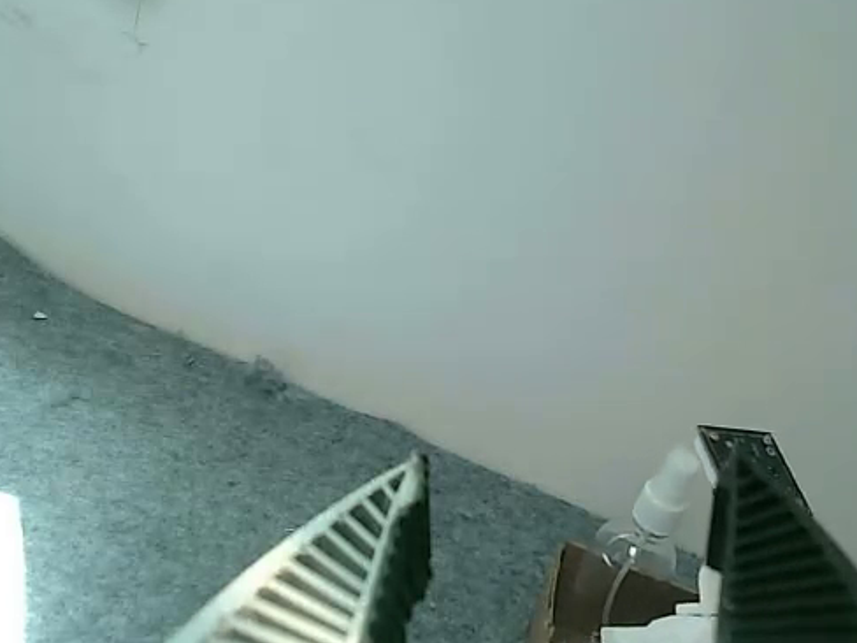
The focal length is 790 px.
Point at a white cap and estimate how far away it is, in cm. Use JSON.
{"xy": [664, 498], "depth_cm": 37.1}
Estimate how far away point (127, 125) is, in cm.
54.7
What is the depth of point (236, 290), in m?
0.576
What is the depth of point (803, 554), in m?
0.099
